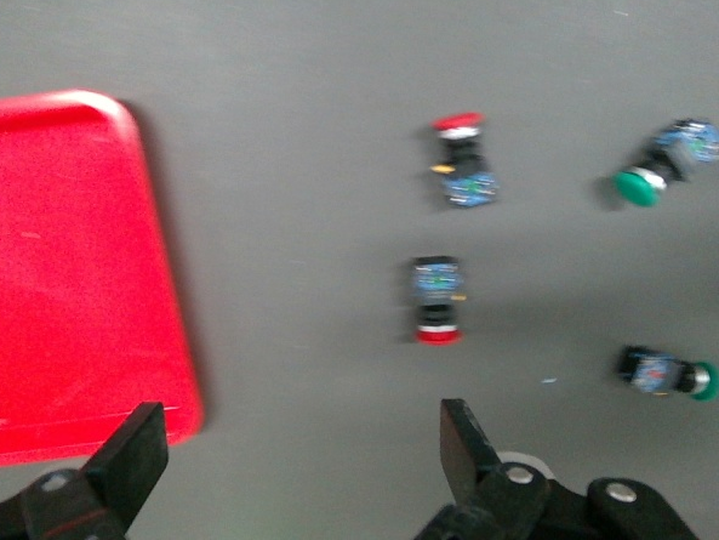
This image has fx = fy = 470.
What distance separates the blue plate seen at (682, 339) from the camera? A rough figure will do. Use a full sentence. I don't see any blue plate in this image.
